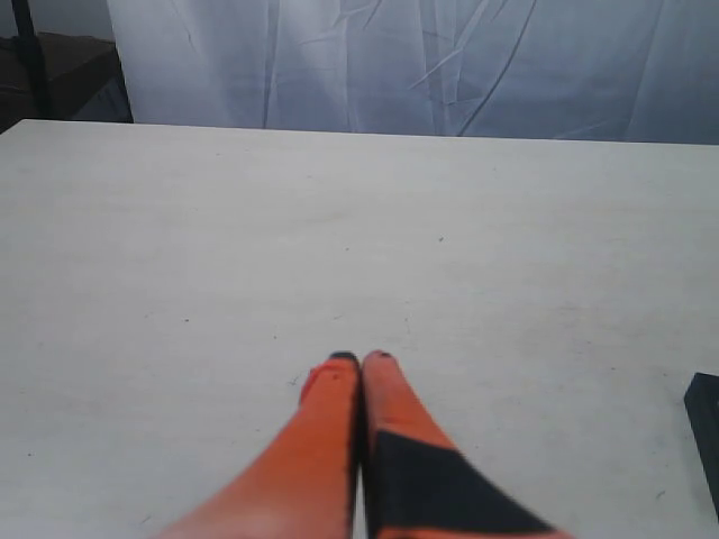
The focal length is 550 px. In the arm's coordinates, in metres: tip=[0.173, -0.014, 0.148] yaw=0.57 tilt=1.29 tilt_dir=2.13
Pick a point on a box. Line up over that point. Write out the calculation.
Box: pixel (706, 421)
Going straight down, the gripper lands: below the picture
Error right in the picture ≈ 0.201 m
Error up in the picture ≈ 0.115 m
Picture right, in the arm's axes = (cos(yaw), sin(yaw)) = (cos(0.57), sin(0.57)) = (0.842, 0.540)
Picture up, in the arm's axes = (-sin(yaw), cos(yaw)) = (-0.540, 0.842)
Move = error right × picture right + error up × picture up = 0.201 × (0.842, 0.540) + 0.115 × (-0.540, 0.842) = (0.107, 0.205) m
Goal = tip + move = (0.173, -0.014) + (0.107, 0.205) = (0.280, 0.191) m
Length of the move = √(0.107² + 0.205²) = 0.231 m
Lined up already (within 0.02 m)? 0.231 ≥ 0.02, so no
